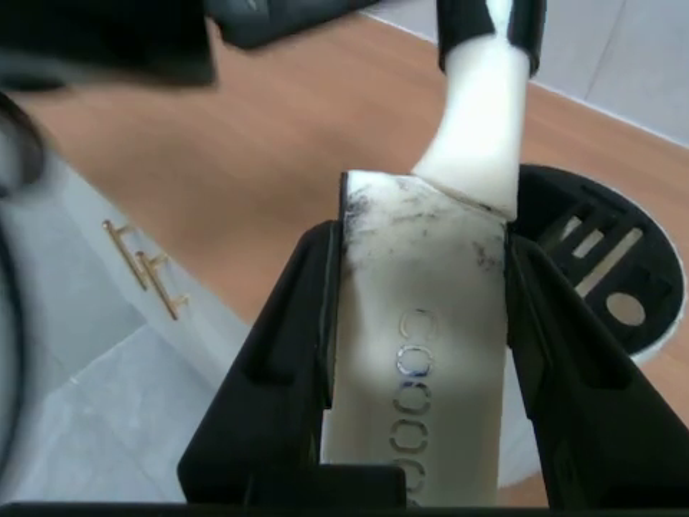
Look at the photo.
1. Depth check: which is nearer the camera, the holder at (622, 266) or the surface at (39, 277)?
the holder at (622, 266)
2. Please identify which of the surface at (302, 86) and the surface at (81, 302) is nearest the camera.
the surface at (302, 86)
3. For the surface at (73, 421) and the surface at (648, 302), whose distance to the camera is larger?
the surface at (73, 421)
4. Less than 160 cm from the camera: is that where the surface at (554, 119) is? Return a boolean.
true
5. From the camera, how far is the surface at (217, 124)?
approximately 67.4 cm
